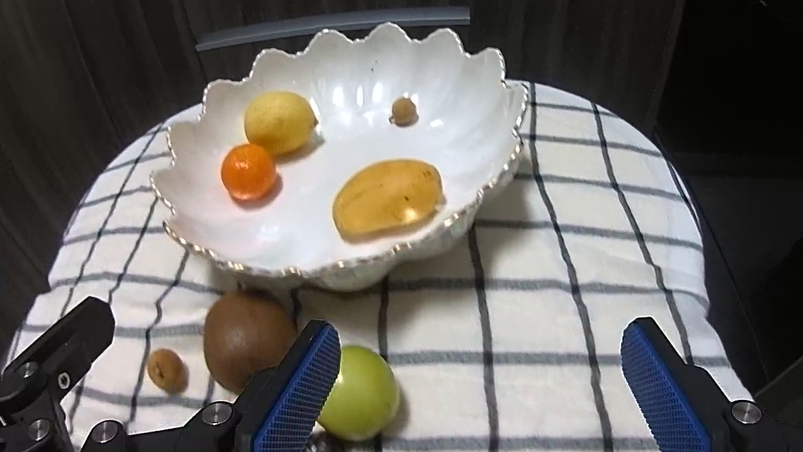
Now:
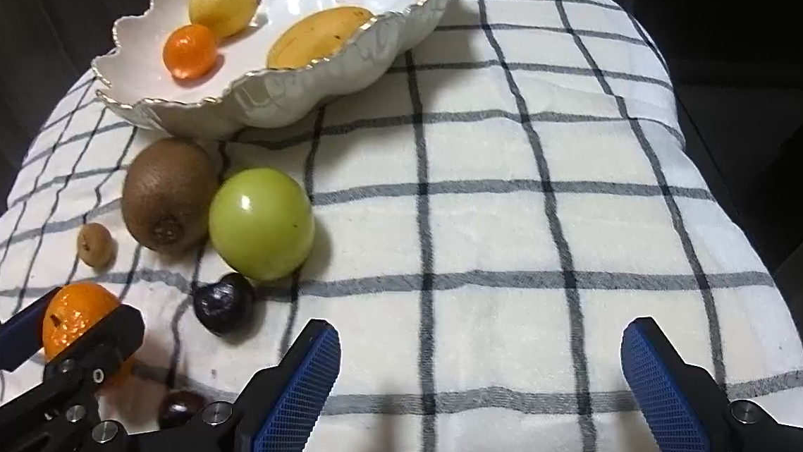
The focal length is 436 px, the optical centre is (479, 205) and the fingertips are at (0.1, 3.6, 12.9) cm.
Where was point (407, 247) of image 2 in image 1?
[476, 413]
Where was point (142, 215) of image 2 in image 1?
[232, 373]
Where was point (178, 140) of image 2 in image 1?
[254, 295]
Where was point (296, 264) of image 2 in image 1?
[382, 427]
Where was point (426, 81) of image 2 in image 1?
[485, 241]
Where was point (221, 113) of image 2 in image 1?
[303, 282]
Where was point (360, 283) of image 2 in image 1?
[437, 441]
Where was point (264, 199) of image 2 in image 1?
[357, 378]
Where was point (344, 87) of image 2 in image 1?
[417, 258]
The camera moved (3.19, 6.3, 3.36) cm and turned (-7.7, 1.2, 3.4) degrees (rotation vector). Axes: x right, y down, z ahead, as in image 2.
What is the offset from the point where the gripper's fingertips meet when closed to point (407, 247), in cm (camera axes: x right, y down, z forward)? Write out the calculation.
Same point in image 1: (476, 413)
Lens distortion: too large to triangulate
Depth by eye ≈ 19.4 cm
Right of the camera = (x - centre x) * depth / focal length = (407 - 479) * 19.4 / 436 = -3.2 cm
Down from the camera = (y - centre y) * depth / focal length = (247 - 205) * 19.4 / 436 = 1.9 cm
From the fingertips = (right, down, depth) - fingertips = (-3.2, 1.9, 19.4) - (0.1, 3.6, 12.9) = (-3.3, -1.7, 6.5) cm
Between the fingers? no
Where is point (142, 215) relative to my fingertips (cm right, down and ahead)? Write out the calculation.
Same point in image 1: (232, 373)
Lens distortion: too large to triangulate
Depth by eye ≈ 16.1 cm
Right of the camera ≈ -16.0 cm
Down from the camera ≈ 0.5 cm
From the fingertips = (right, down, depth) - fingertips = (-16.0, 0.5, 16.1) - (0.1, 3.6, 12.9) = (-16.1, -3.1, 3.2) cm
Between the fingers? no
